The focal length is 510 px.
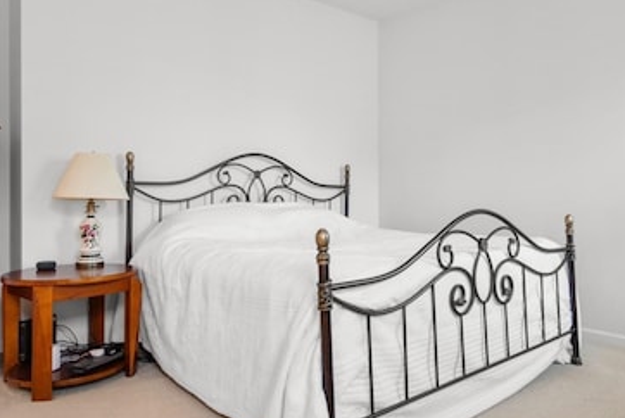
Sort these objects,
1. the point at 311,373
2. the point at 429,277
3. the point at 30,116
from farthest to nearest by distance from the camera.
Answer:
the point at 30,116
the point at 429,277
the point at 311,373

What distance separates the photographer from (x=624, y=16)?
10.2 feet

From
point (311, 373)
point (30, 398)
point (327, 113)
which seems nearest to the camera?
point (311, 373)

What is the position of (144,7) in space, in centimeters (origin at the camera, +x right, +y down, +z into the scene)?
(-111, -135, 345)

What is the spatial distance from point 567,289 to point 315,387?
6.08ft

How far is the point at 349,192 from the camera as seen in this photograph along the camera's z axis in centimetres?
457

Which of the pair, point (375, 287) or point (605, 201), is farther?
point (605, 201)

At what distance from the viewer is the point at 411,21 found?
179 inches

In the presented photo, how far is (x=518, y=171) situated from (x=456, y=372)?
6.89 feet

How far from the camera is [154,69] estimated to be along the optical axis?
350 centimetres

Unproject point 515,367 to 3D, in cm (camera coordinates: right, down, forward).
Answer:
(100, 77, 242)

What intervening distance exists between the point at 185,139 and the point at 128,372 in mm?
1592

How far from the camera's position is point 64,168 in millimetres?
3168

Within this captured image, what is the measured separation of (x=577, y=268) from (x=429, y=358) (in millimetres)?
1965

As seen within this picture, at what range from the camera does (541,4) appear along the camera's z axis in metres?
3.56

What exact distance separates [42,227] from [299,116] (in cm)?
208

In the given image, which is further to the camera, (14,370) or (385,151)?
(385,151)

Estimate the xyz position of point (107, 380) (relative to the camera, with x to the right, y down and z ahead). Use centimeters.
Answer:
(-108, 91, 283)

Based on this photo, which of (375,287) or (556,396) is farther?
(556,396)

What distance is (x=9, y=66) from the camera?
330 cm

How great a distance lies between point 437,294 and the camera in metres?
2.08

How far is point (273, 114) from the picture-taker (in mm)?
4130

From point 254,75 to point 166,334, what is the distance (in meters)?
2.15
